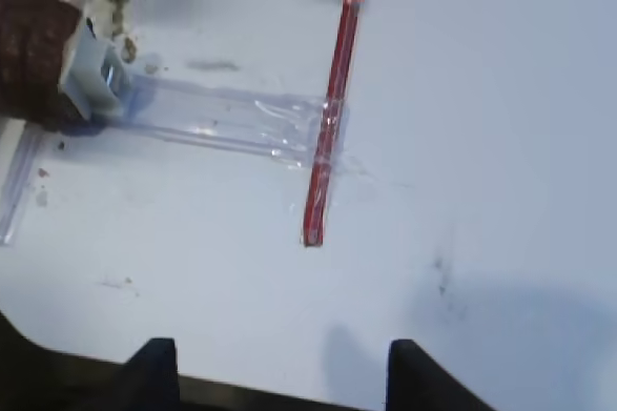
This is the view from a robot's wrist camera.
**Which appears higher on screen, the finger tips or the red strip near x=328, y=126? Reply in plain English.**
In the photo, the red strip near x=328, y=126 appears higher than the finger tips.

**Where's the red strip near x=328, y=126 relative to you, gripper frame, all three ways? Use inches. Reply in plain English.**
I can touch the red strip near x=328, y=126 with my fingertips by moving 1.1 inches to the right, 1.0 inches up and 7.8 inches forward.

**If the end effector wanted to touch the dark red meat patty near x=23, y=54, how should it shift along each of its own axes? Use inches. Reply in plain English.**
In gripper coordinates, the offset from the fingertips to the dark red meat patty near x=23, y=54 is 4.8 inches to the left, 2.5 inches up and 6.3 inches forward.

